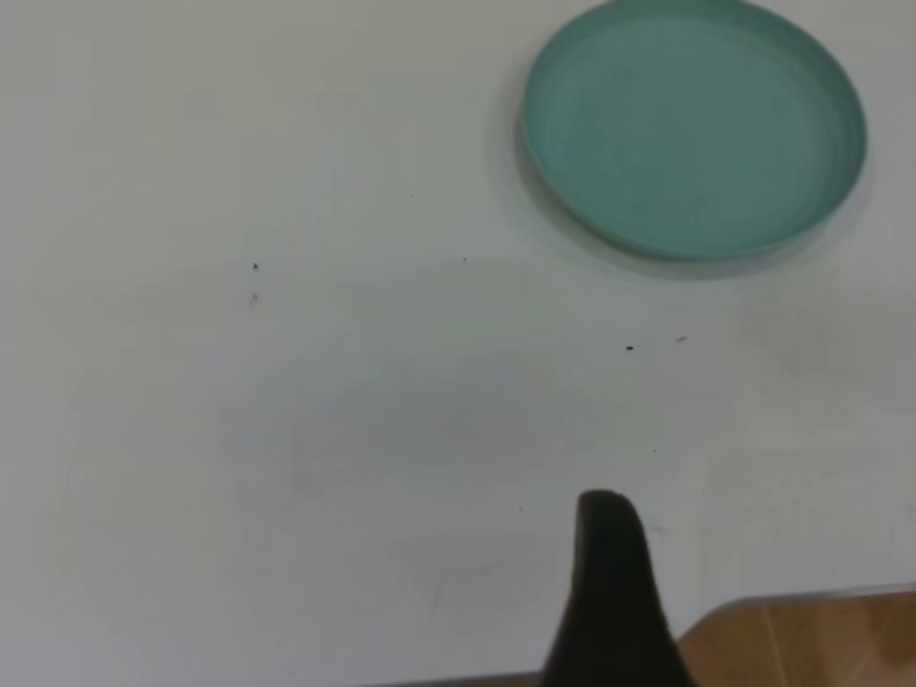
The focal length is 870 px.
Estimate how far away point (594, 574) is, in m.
0.103
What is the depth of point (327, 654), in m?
0.400
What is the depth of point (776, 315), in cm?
47.5
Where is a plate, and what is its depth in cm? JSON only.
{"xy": [694, 128], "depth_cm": 52.6}
